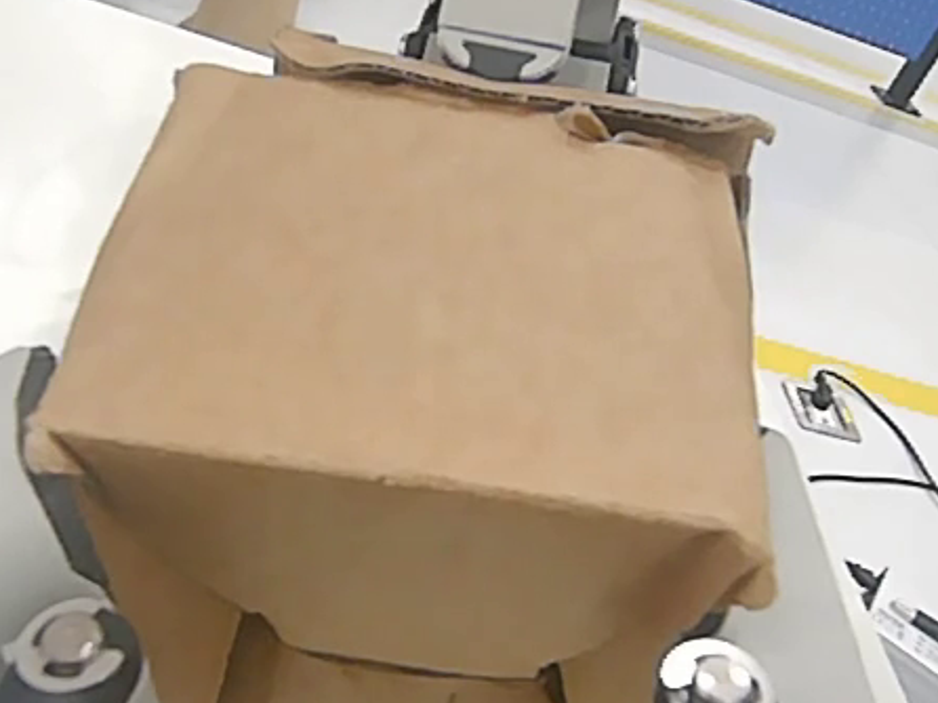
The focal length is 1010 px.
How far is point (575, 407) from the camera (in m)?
0.10
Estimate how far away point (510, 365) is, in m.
0.11
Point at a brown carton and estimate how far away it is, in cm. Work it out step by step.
Location: (396, 411)
Endpoints: (42, 402), (766, 531)
Size in the image = √((766 − 42)² + (531 − 402)²) = 735 px
True size ≈ 7.4 cm
Depth = focal length × true size ÷ size in the image = 1010 × 7.4 ÷ 735 = 10.2 cm
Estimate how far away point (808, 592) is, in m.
0.10
